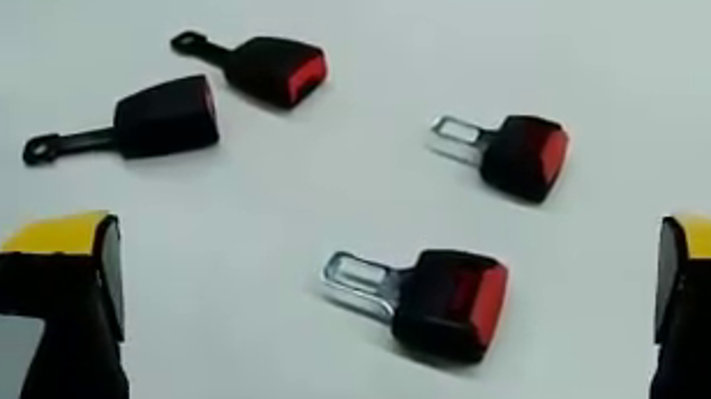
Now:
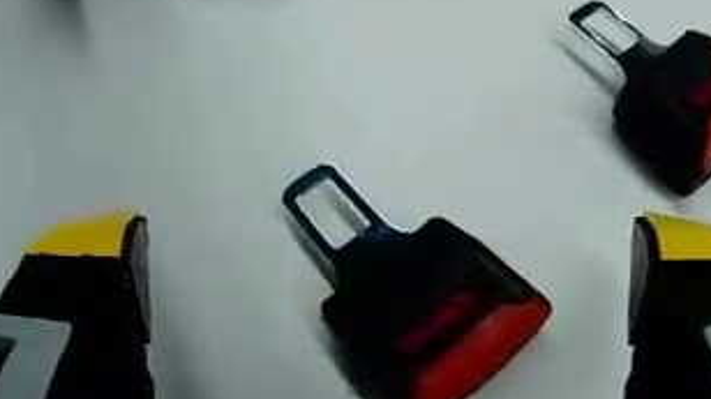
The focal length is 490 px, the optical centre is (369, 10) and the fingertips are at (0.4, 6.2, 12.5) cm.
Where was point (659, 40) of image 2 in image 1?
[491, 127]
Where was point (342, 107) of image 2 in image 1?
[316, 219]
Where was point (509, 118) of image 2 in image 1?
[421, 195]
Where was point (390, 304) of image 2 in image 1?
[423, 305]
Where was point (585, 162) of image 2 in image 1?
[474, 202]
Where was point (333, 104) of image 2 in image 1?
[303, 216]
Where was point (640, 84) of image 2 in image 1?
[491, 153]
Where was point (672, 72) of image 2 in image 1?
[509, 141]
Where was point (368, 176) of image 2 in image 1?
[363, 248]
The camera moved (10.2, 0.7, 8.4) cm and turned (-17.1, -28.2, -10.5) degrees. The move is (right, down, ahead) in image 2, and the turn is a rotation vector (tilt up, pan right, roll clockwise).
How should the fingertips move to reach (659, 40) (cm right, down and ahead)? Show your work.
In image 1: (491, 127)
Lens distortion: too large to triangulate
Depth by eye ≈ 19.3 cm
Right of the camera ≈ 13.1 cm
Down from the camera ≈ 1.4 cm
From the fingertips = (right, down, depth) - fingertips = (13.1, 1.4, 19.3) - (0.4, 6.2, 12.5) = (12.7, -4.8, 6.8) cm
Between the fingers? no
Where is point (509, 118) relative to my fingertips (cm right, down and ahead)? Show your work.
In image 1: (421, 195)
Lens distortion: small
With the camera's turn undone = (421, 195) rotated by (17.1, 28.2, 10.5) degrees = (660, 87)
Shift in x = 660 - 509 = 151 px
Pixels from centre = 660 - 369 = 291 px
Depth = (focal length × move right - pixels from centre × move ahead) / shift = (490 × 10.2 - 291 × 8.4) / 151 = (4998 - 2444.4) / 151 = 2553.6 / 151 = 16.9 cm
Right of the camera ≈ 5.1 cm
Down from the camera ≈ 3.9 cm
From the fingertips = (right, down, depth) - fingertips = (5.1, 3.9, 16.9) - (0.4, 6.2, 12.5) = (4.7, -2.3, 4.4) cm
Between the fingers? no
